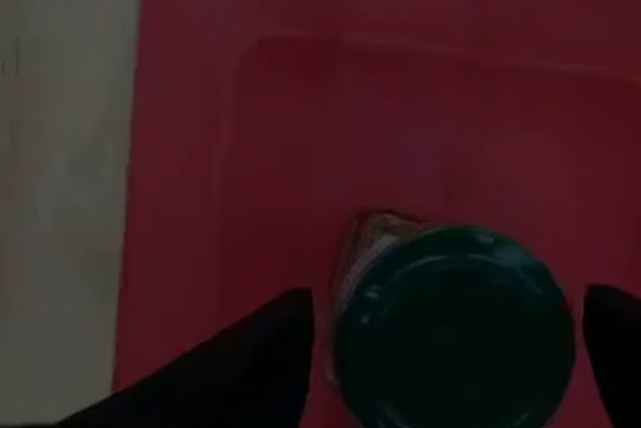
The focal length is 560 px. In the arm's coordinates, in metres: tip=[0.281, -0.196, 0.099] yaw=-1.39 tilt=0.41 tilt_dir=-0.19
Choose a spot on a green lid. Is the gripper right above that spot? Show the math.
Green lid: pixel (455, 322)
Spot straight below the gripper: (452, 313)
Gap right in the picture ≈ -0.002 m
Gap up in the picture ≈ 0.000 m
Picture right, in the arm's axes = (cos(yaw), sin(yaw)) = (cos(-1.39), sin(-1.39)) = (0.180, -0.984)
Picture up, in the arm's axes = (-sin(yaw), cos(yaw)) = (0.984, 0.180)
Move = gap right × picture right + gap up × picture up = -0.002 × (0.180, -0.984) + 0.000 × (0.984, 0.180) = (0.000, 0.002) m
Target = tip + move = (0.281, -0.196) + (0.000, 0.002) = (0.281, -0.194) m
Distance to move = √(0.000² + 0.002²) = 0.002 m
Lined up (within 0.02 m)? 0.002 < 0.02, so yes
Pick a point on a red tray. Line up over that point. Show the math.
Red tray: pixel (579, 107)
Spot straight below the gripper: (452, 313)
Gap right in the picture ≈ 0.076 m
Gap up in the picture ≈ 0.066 m
Picture right, in the arm's axes = (cos(yaw), sin(yaw)) = (cos(-1.39), sin(-1.39)) = (0.180, -0.984)
Picture up, in the arm's axes = (-sin(yaw), cos(yaw)) = (0.984, 0.180)
Move = gap right × picture right + gap up × picture up = 0.076 × (0.180, -0.984) + 0.066 × (0.984, 0.180) = (0.079, -0.063) m
Target = tip + move = (0.281, -0.196) + (0.079, -0.063) = (0.360, -0.259) m
Distance to move = √(0.079² + (-0.063)²) = 0.101 m
Already lined up (within 0.02 m)? 0.101 ≥ 0.02, so no
